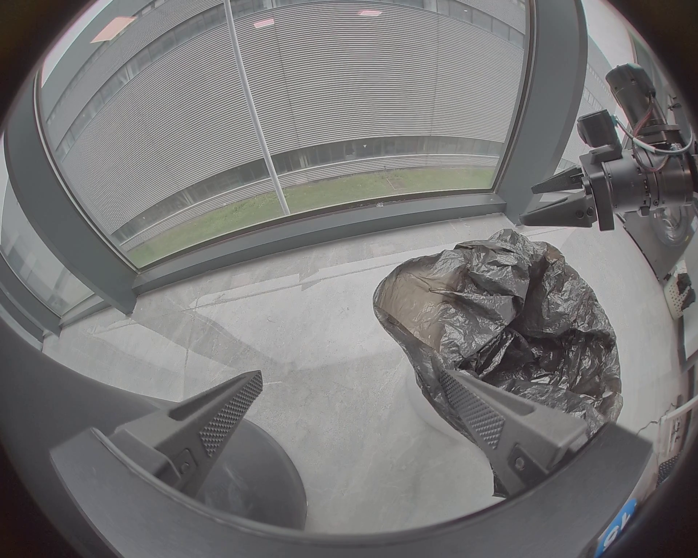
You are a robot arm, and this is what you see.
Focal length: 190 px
the surface at (364, 139) z-depth - 37.9 centimetres.
depth of the surface at (434, 124) - 36.9 centimetres.
spatial distance the surface at (349, 254) to the surface at (313, 440) - 39.6 centimetres.
